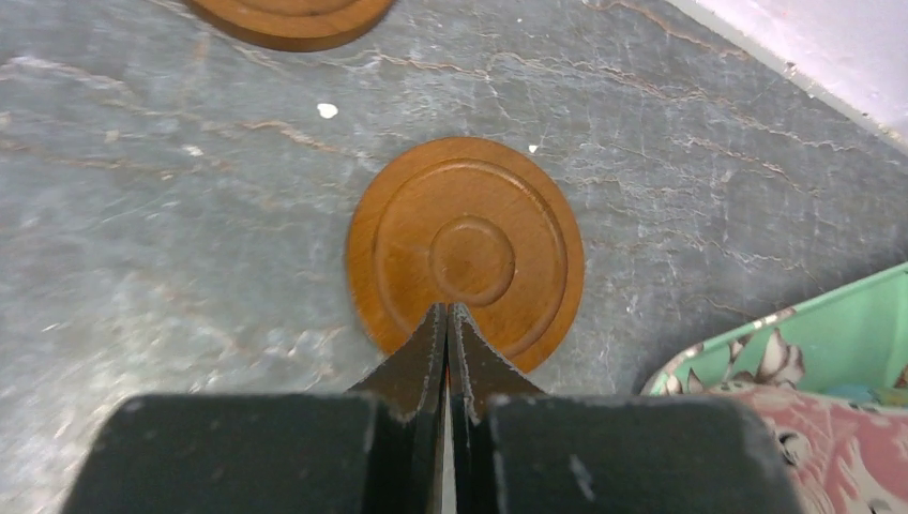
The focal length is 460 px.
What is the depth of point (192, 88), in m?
0.180
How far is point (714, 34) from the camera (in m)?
0.277
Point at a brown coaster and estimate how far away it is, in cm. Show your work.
Pixel: (465, 235)
Edge pixels: (348, 234), (582, 265)
Span in the image = √((582 − 348)² + (265 − 234)²) = 236 px
Actual span ≈ 10.9 cm
Depth = focal length × actual span / span in the image = 460 × 10.9 / 236 = 21.2 cm
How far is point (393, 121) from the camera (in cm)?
20.5
